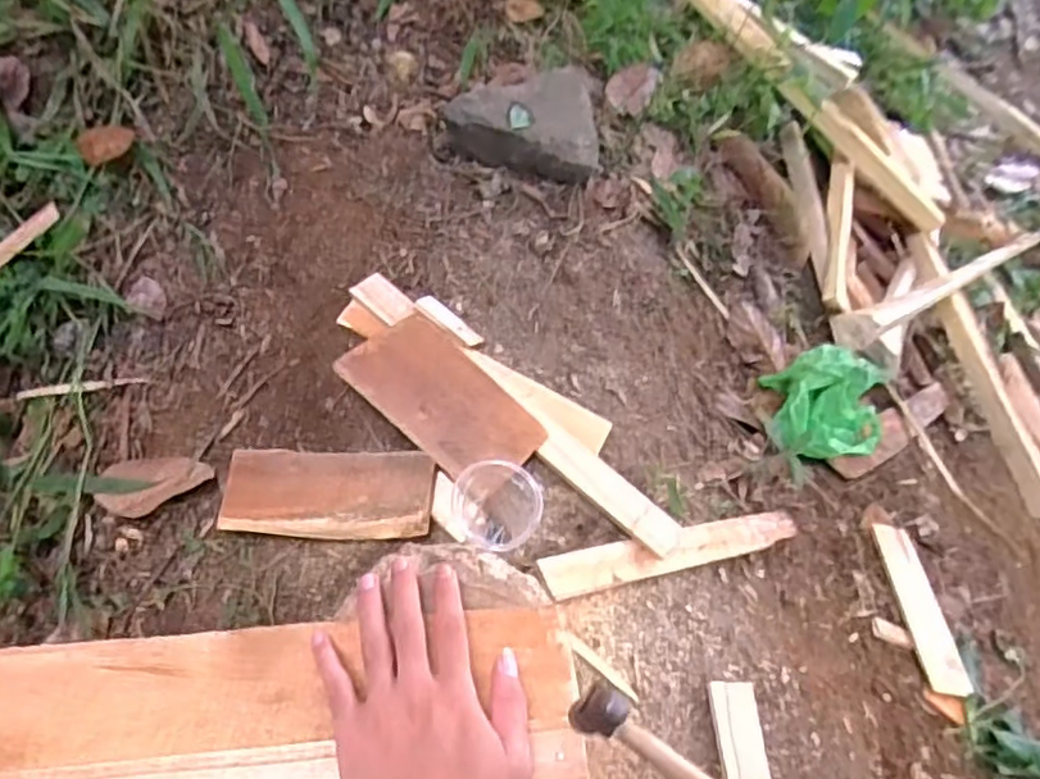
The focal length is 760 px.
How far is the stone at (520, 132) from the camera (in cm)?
85.7
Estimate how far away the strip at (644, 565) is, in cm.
71.1
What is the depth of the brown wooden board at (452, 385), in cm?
70.3
